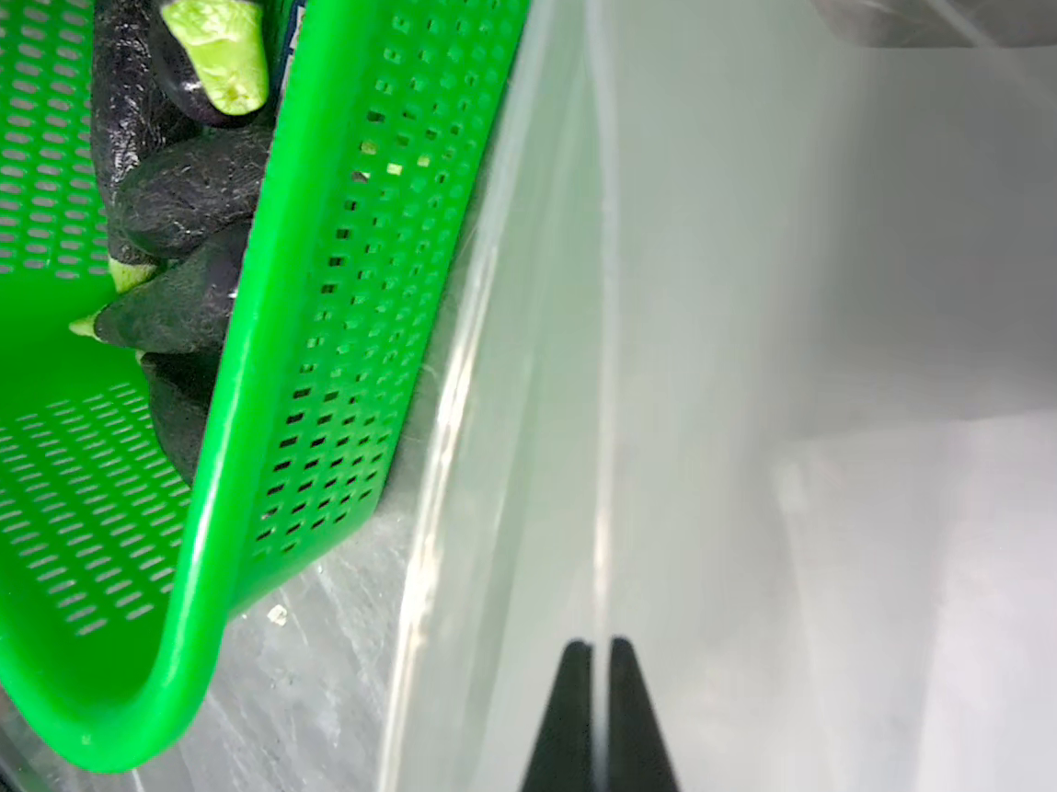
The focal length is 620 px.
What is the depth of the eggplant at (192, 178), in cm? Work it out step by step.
Real size: about 3.9 cm
Endpoints: (173, 145), (221, 226)
Apparent size = sqrt((221 - 173)^2 + (226 - 145)^2) = 94 px
Depth = focal length * real size / apparent size = 620 * 3.9 / 94 = 25.7 cm
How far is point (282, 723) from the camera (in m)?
0.280
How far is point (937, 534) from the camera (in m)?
0.157
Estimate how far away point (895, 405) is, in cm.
16.2
